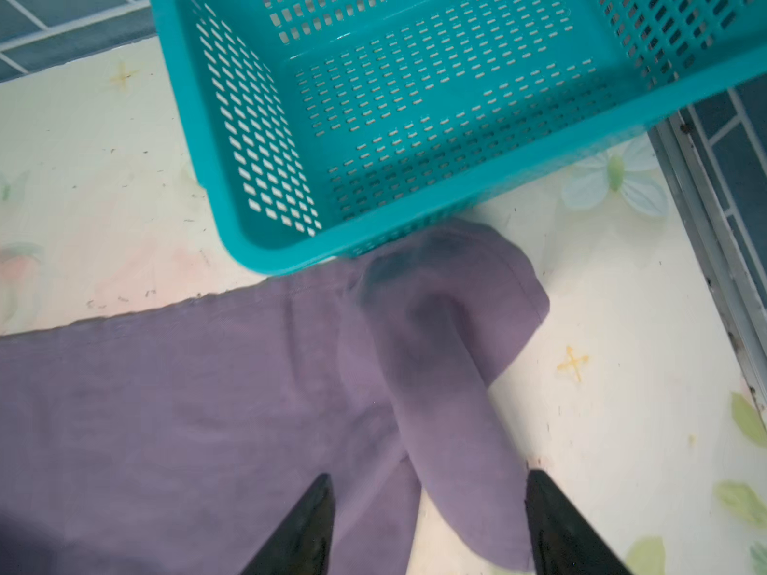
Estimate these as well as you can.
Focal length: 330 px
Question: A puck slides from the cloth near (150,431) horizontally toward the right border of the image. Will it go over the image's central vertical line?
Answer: Yes

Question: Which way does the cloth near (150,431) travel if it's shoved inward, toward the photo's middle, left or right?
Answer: Right

